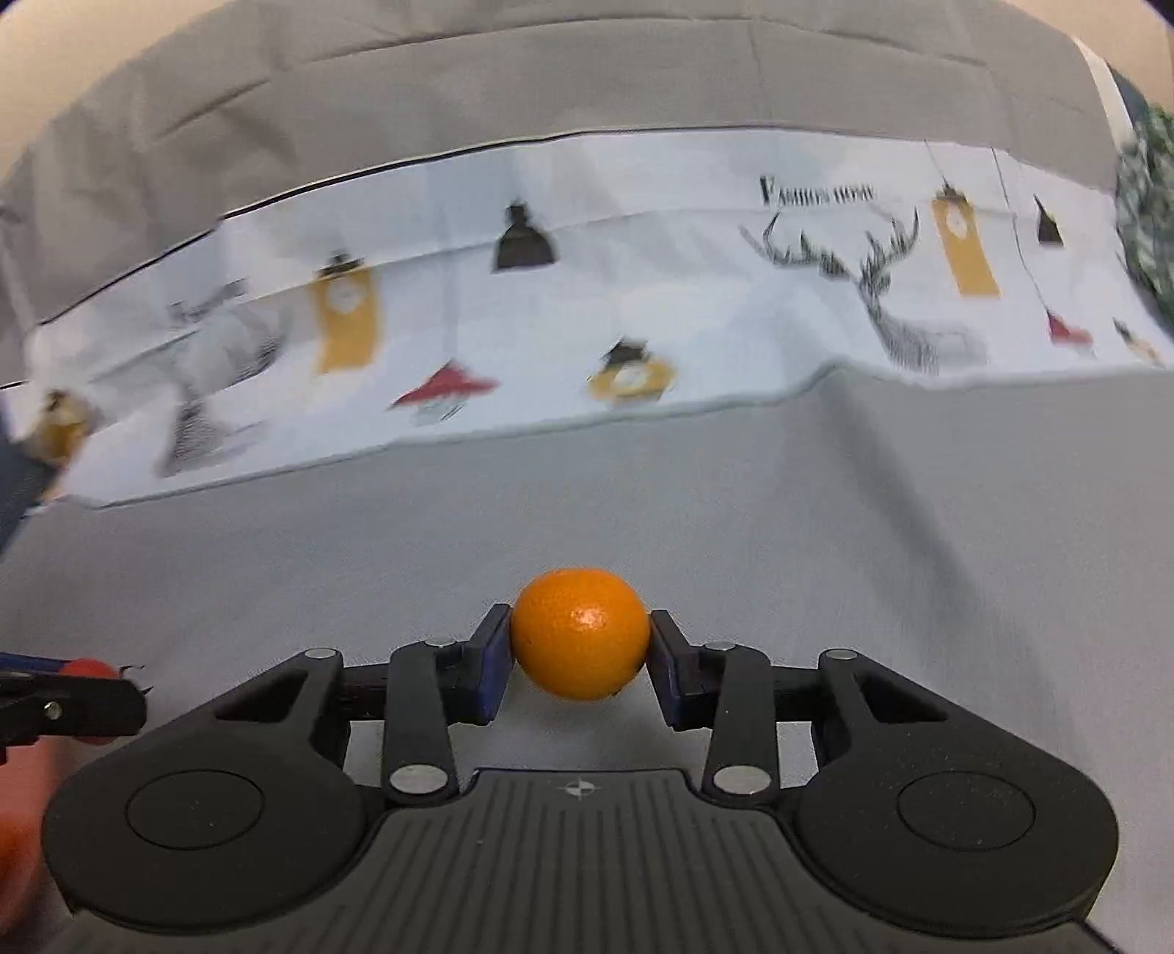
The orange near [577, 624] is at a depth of 5 inches.
